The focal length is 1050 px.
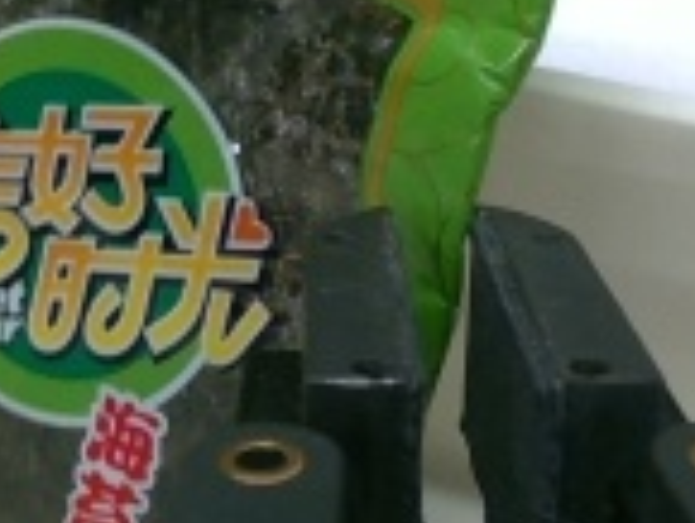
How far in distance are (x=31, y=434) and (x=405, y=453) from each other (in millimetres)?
73

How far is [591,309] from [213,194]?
53mm

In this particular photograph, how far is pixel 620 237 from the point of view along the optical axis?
0.463ft

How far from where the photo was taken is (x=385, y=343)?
79 mm

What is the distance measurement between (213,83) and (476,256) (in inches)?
1.65

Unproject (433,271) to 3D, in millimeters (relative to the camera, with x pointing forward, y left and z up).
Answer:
(99, -8, -1)

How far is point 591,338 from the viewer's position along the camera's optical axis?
8.1 centimetres

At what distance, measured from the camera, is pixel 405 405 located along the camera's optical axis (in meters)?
0.076

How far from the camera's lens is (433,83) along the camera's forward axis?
0.306 feet

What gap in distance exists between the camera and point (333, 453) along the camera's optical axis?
70 mm

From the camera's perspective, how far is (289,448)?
0.232 ft

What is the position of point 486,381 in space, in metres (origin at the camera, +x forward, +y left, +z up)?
(0.092, -0.012, -0.010)

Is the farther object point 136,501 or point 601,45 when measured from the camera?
point 601,45

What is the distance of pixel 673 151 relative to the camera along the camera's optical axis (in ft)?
0.433

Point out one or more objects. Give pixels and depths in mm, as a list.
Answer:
- green seaweed packet (98,136): 125 mm

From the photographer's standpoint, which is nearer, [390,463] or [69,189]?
[390,463]

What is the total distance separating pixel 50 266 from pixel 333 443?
2.69 inches

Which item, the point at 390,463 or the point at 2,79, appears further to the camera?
the point at 2,79
